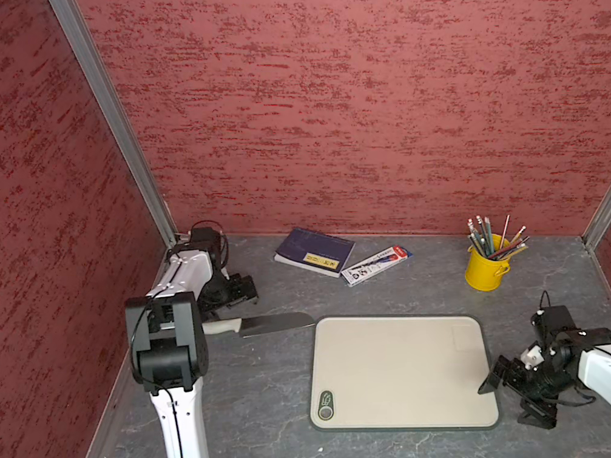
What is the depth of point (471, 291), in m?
1.133
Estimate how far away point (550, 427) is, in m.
0.769
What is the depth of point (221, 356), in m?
0.992
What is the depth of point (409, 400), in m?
0.926
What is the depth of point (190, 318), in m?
0.617
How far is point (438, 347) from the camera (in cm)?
100.9
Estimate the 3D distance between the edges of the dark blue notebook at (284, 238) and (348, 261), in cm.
18.9
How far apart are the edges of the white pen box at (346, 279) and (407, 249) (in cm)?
18.9
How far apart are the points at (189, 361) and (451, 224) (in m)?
0.838
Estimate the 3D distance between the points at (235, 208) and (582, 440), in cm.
99.6
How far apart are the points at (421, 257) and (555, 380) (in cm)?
55.7
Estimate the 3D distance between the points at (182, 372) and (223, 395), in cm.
33.9
